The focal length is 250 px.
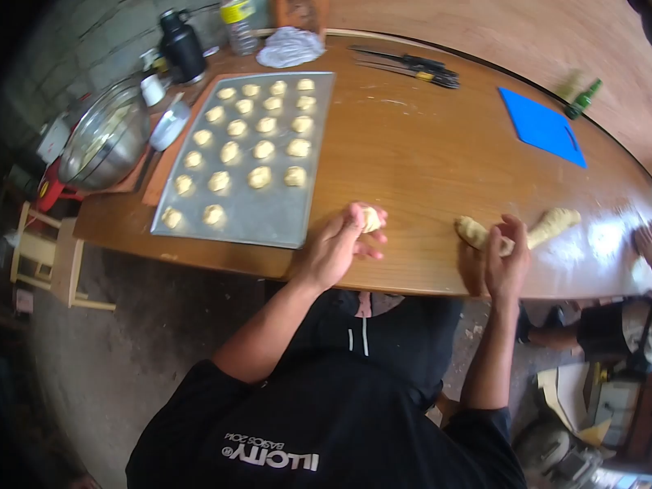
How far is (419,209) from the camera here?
445mm

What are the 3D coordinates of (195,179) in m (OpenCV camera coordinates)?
(-0.282, -0.138, 0.473)

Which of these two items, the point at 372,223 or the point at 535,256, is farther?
the point at 535,256

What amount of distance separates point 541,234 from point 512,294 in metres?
0.219

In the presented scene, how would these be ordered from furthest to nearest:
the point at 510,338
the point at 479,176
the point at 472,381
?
the point at 479,176 > the point at 472,381 > the point at 510,338

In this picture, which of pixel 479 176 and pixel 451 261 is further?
pixel 479 176

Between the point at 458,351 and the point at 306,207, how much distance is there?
103.5 centimetres

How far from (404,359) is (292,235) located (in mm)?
373

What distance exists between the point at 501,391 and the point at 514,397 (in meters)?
1.192

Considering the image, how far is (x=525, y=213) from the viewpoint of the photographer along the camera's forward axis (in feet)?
1.392

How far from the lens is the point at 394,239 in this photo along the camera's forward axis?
442 mm

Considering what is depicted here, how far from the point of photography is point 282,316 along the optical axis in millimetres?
332

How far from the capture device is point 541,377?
892 mm

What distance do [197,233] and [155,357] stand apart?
4.632 feet

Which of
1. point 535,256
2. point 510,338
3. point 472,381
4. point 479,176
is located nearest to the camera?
point 510,338

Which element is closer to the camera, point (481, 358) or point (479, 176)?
point (481, 358)

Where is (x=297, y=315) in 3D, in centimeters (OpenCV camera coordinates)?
(-4.2, 10.3, 35.2)

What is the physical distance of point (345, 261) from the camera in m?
0.314

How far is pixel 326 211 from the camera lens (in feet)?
1.429

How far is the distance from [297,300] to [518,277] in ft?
1.107

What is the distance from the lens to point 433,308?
557 mm

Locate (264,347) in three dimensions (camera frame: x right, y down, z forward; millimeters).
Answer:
(-92, 147, 333)

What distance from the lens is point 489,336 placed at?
1.092 feet
